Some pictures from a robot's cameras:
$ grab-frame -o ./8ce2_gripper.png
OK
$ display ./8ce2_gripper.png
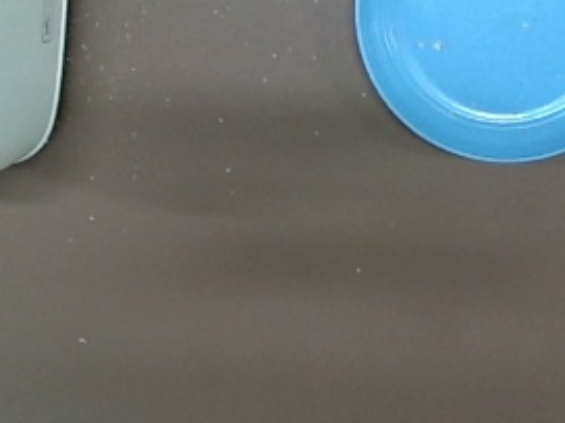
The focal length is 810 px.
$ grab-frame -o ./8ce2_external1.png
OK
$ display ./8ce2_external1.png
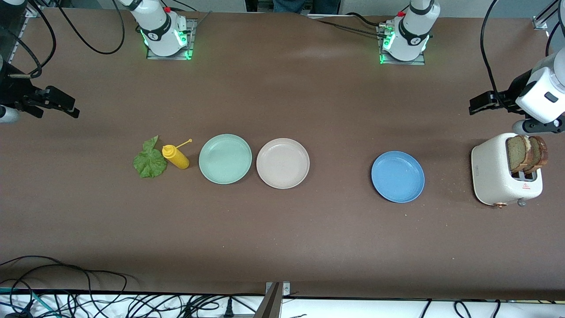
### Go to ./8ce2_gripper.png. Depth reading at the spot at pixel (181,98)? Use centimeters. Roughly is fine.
56

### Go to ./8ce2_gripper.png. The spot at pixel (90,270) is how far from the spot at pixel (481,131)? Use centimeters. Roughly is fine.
30

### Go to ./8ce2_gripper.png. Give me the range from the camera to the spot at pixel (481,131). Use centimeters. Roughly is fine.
53

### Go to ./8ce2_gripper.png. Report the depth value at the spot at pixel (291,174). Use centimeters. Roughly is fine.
57

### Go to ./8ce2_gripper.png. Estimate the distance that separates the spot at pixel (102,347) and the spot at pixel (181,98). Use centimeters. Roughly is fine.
21

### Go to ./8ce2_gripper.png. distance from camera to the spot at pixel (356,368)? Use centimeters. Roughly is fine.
61

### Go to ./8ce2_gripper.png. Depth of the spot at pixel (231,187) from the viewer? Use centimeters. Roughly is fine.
58

